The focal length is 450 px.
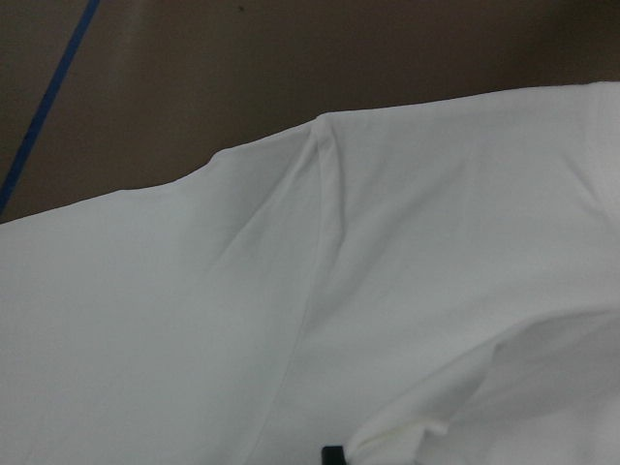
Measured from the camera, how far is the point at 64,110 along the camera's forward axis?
32.1cm

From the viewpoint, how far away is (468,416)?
220mm

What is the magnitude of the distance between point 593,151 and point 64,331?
331mm

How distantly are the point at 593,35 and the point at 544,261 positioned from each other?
143 mm

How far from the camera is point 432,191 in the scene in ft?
0.855

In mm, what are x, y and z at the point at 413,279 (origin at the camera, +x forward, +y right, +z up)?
(250, 57, -27)

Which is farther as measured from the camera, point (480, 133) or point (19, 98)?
point (19, 98)

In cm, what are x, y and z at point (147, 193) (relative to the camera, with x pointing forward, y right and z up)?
(29.2, -10.7, 2.5)

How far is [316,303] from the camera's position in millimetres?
256

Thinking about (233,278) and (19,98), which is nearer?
(233,278)

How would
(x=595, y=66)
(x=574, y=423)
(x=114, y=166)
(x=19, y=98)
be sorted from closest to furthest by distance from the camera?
(x=574, y=423)
(x=595, y=66)
(x=114, y=166)
(x=19, y=98)

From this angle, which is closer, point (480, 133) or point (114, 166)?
point (480, 133)

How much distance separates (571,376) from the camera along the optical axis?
0.727ft

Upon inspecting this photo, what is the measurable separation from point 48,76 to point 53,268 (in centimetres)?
14.8

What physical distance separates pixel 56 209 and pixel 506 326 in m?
0.289

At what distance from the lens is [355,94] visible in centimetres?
28.5

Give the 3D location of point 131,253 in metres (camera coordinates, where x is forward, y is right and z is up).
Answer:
(0.284, -0.114, -0.014)

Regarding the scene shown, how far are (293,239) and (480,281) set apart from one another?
10.8 cm

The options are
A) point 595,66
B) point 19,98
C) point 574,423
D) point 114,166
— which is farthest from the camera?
point 19,98

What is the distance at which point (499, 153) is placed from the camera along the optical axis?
25.9cm

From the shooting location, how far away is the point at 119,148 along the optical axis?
305 mm

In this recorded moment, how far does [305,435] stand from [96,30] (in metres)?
0.318

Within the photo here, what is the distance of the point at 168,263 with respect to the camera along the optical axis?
278 millimetres
